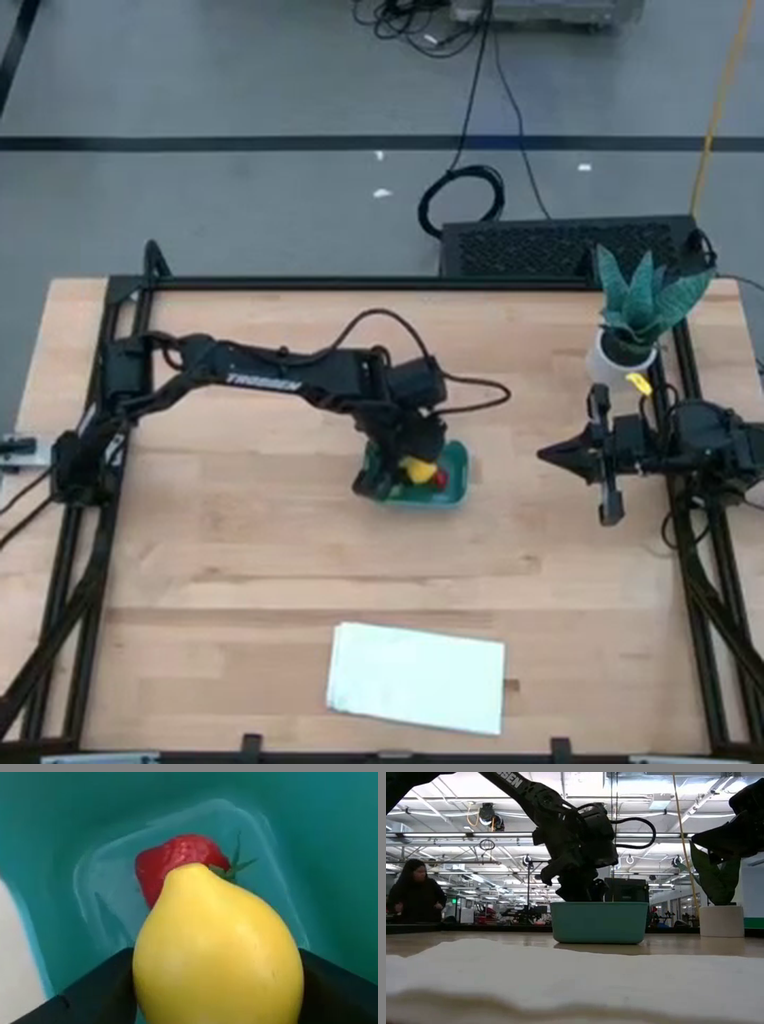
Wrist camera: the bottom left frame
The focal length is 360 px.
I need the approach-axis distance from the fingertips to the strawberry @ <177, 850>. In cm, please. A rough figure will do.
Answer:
3cm
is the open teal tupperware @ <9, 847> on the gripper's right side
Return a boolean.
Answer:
false
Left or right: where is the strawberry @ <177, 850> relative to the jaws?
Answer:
left
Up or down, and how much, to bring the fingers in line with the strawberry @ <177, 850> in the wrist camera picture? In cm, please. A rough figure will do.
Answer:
up by 3cm
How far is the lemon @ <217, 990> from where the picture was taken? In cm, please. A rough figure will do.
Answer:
8cm
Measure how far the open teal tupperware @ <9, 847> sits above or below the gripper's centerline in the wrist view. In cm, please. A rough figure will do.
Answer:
up by 4cm
